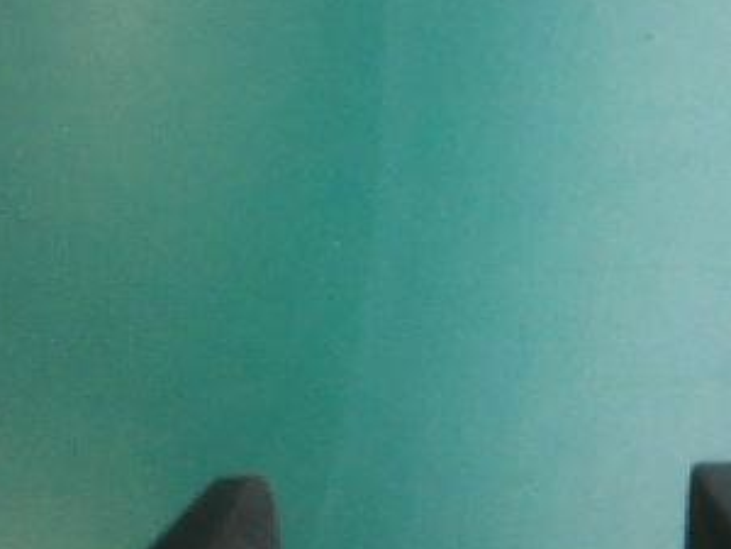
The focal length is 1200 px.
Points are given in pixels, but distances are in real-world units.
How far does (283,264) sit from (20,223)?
73mm

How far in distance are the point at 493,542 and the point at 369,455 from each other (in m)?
0.04

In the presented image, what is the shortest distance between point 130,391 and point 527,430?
10.4 cm

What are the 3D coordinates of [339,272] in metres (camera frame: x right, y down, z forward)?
(-0.007, -0.001, 0.330)

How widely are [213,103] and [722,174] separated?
0.15 m

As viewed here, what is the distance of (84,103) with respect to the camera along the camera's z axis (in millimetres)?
351

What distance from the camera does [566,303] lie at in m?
0.32

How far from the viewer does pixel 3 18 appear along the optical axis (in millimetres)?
361

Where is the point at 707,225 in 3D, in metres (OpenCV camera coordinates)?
(0.095, -0.014, 0.328)

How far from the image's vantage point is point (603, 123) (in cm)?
34.0

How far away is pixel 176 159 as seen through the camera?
0.34 meters

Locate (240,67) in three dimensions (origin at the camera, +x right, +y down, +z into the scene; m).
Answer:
(-0.036, -0.060, 0.352)

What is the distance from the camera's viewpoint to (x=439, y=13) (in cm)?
35.4

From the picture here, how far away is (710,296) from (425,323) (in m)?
0.08

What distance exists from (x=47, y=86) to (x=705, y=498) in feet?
0.93

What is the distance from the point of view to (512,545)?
305 millimetres

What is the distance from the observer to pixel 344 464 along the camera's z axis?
31.4 centimetres

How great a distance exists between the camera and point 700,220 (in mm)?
328
